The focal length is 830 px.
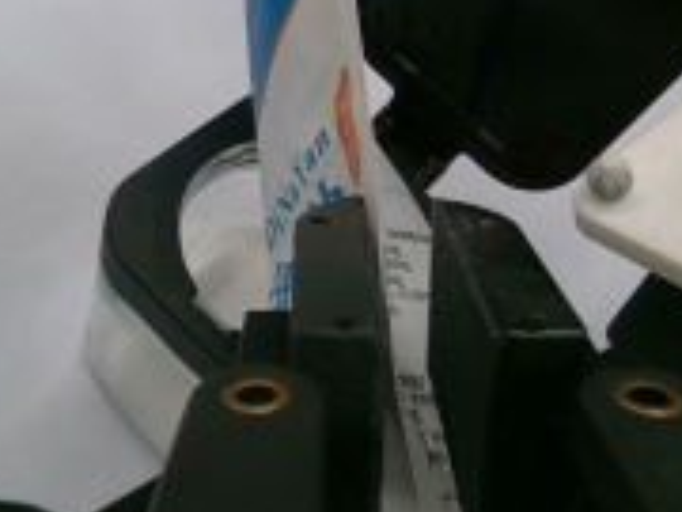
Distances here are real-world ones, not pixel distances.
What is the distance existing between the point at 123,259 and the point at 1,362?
86 mm

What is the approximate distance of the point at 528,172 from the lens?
20.6cm

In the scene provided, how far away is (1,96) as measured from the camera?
27.8 cm

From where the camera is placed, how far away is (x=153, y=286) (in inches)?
6.87

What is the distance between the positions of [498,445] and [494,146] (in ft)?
0.45

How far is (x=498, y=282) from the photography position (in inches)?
3.52

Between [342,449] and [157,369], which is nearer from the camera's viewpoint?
[342,449]

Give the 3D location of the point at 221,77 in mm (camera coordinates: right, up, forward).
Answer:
(-46, 68, 312)

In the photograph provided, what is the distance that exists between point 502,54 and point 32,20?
0.18 meters

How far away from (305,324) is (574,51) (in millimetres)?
130

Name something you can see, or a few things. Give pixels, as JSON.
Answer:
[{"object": "clear container", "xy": [161, 240]}]

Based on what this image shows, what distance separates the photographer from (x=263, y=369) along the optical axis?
77mm

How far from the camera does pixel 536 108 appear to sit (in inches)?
7.78

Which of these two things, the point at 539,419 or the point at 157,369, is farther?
the point at 157,369

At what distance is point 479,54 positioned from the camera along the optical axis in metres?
0.20

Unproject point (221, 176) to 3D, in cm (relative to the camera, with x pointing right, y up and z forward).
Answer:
(-2.9, 1.9, 19.7)

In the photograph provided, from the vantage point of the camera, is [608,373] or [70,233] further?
[70,233]

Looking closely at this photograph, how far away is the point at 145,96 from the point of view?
0.976ft
